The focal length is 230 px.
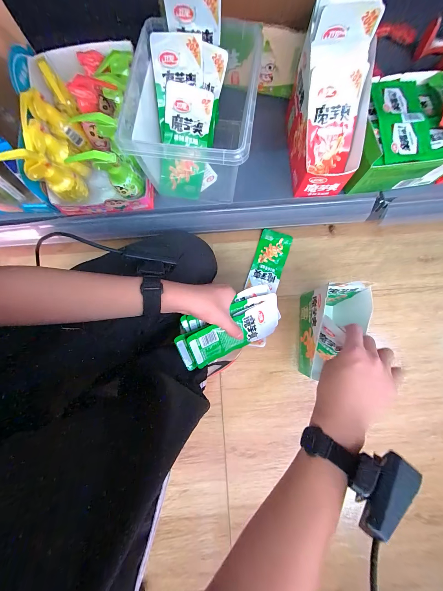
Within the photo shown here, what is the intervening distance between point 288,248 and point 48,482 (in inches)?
20.64

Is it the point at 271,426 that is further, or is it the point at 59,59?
the point at 271,426

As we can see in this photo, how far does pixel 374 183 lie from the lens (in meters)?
0.352

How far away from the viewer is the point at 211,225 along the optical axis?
1.323 feet

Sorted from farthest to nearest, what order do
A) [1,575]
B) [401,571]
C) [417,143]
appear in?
[401,571] → [417,143] → [1,575]

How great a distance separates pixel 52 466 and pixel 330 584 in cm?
53.6

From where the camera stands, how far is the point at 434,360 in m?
0.474

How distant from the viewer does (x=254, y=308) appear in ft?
1.241

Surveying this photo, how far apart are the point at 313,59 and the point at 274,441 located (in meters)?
0.613

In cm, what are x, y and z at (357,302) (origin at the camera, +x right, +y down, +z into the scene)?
(27.6, 1.4, 46.2)

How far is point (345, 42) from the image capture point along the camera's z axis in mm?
276

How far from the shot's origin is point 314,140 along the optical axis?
326mm

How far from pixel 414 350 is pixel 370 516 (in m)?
0.403

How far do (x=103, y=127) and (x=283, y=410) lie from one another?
559mm

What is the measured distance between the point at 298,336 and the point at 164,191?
38.5cm

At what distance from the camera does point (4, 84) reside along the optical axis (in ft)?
1.243

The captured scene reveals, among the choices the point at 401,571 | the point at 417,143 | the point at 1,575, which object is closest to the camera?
the point at 1,575

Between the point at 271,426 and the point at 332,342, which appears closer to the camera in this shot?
the point at 332,342

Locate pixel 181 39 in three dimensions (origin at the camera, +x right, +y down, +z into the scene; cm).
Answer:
(-5.4, -34.5, 30.6)

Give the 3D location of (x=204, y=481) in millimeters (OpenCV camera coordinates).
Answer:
(-34, 365, 445)

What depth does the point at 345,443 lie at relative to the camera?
0.786 feet

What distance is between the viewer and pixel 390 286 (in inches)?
19.71
